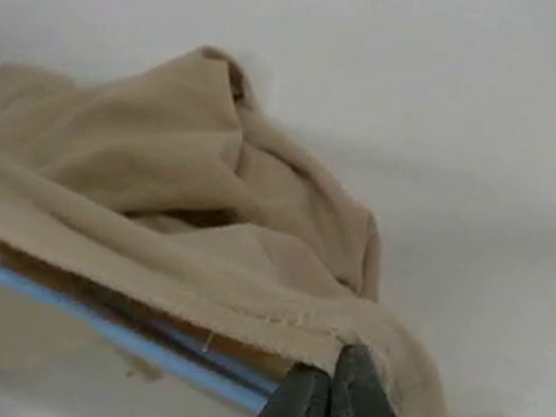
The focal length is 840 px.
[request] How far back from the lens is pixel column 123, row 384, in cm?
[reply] Roughly 43.4 centimetres.
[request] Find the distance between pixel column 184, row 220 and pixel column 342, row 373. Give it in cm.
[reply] Roughly 28.1 centimetres.
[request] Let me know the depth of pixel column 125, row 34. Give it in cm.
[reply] Roughly 52.2 centimetres.
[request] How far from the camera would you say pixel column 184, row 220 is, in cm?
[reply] Roughly 40.2 centimetres.
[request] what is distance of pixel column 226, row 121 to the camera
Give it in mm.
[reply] Roughly 420 millimetres.
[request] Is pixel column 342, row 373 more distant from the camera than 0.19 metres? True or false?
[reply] False.
